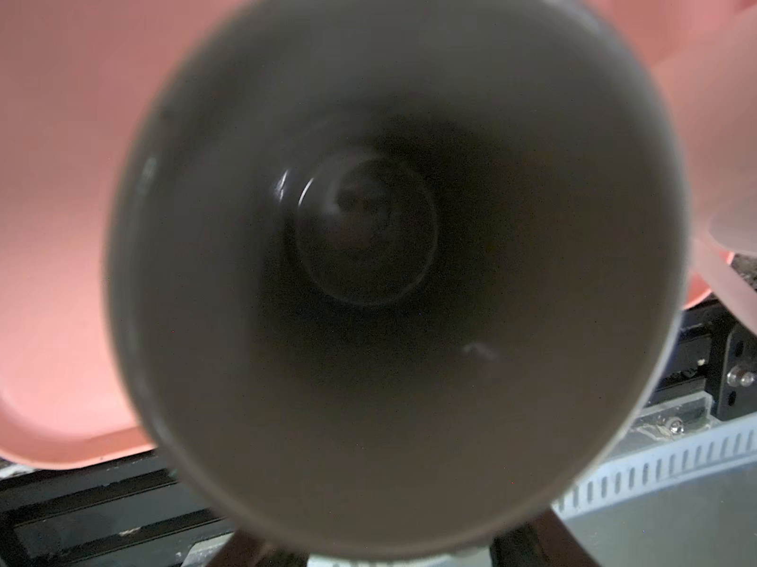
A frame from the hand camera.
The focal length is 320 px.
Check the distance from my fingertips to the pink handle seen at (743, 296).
0.16 m
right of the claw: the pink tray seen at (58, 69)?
no
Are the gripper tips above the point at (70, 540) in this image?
yes
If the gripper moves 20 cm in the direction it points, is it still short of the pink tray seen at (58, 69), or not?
no
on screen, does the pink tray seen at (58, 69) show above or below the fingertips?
above
